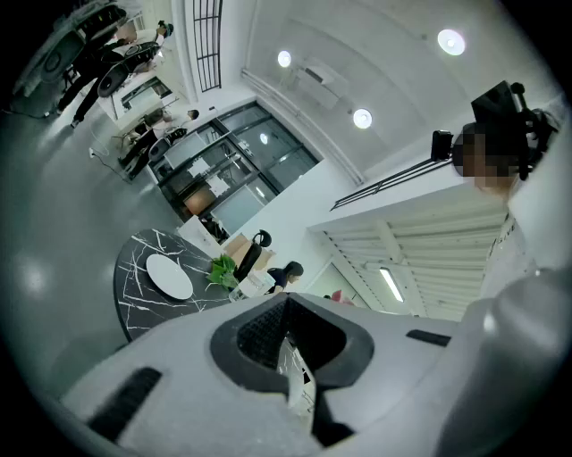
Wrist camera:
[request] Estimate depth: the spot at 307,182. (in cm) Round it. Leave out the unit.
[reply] 381
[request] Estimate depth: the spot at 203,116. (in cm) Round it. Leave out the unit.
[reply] 316
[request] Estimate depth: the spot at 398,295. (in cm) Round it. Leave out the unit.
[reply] 221
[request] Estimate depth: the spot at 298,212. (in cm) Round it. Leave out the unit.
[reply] 363
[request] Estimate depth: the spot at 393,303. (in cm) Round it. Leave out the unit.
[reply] 312
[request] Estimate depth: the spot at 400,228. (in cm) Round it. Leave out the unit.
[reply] 172
